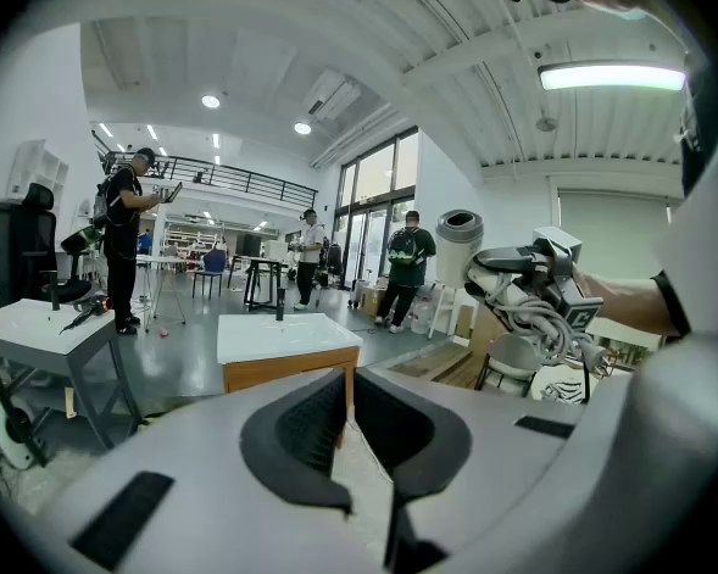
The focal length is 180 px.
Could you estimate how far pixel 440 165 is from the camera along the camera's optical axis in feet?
8.78

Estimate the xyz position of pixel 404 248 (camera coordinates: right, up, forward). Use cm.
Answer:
(54.9, 47.0, 217.9)

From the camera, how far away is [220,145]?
4.16 metres

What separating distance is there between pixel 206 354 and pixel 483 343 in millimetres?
2960

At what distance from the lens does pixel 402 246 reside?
7.187ft

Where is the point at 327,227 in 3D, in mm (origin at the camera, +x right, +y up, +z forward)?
(-993, 1898, 5593)

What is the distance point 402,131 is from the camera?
11.829 feet

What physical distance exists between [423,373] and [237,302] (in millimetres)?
2542

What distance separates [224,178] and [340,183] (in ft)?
12.07

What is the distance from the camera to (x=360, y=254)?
460.1cm

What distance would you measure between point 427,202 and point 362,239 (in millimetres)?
1987

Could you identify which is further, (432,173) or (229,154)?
(229,154)

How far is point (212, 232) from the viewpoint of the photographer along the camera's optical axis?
5.16m

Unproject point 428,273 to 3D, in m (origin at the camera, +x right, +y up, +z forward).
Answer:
(1.094, 0.206, 2.819)

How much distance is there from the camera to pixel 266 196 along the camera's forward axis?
5.02 meters

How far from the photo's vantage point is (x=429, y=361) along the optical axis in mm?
1770

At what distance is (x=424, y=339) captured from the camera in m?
2.21

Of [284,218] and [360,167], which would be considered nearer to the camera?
[360,167]

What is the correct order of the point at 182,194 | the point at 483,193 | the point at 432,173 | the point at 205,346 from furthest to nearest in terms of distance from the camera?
the point at 182,194 → the point at 432,173 → the point at 483,193 → the point at 205,346

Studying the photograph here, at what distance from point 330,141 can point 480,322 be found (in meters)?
6.45

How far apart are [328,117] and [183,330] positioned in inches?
222.95

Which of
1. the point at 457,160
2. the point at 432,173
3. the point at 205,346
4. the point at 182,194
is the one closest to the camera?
the point at 205,346

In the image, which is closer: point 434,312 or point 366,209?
point 434,312
